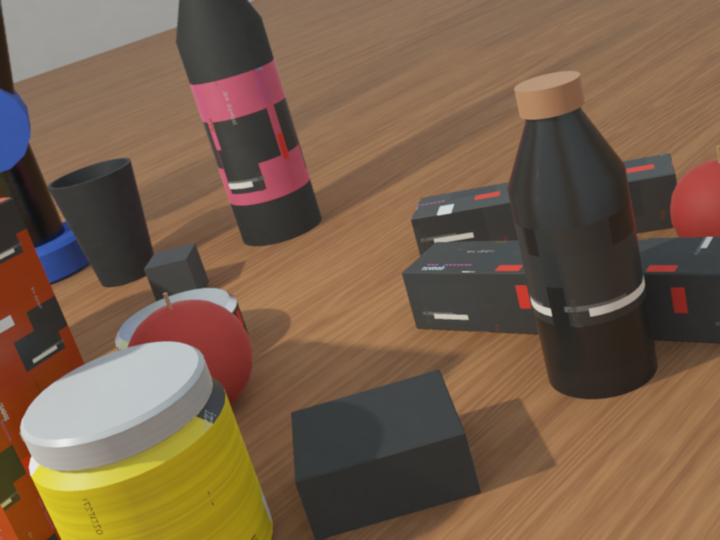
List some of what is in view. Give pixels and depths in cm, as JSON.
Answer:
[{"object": "cup", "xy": [106, 219], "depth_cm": 77.7}, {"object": "bottle", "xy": [579, 245], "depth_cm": 41.1}]

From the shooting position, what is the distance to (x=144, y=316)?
2.024 ft

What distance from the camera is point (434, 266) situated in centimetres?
54.6

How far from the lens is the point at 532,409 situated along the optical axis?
17.71 inches

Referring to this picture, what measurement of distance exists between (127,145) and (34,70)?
2.214m

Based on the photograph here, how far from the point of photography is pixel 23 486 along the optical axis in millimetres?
414

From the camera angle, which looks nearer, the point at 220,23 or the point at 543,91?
the point at 543,91

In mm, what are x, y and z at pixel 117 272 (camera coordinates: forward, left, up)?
(799, 215, -2)

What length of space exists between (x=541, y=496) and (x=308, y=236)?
0.443m

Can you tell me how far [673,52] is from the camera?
3.469 ft

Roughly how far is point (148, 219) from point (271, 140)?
283 millimetres

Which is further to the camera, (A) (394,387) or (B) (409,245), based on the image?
(B) (409,245)

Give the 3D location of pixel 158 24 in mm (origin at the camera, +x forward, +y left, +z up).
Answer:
(3769, 845, 1031)

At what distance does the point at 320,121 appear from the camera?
123.4 centimetres

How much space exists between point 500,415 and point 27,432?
0.737 feet

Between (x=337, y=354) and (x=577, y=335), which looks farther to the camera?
(x=337, y=354)

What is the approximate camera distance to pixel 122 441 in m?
0.342

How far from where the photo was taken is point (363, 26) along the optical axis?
2097 mm
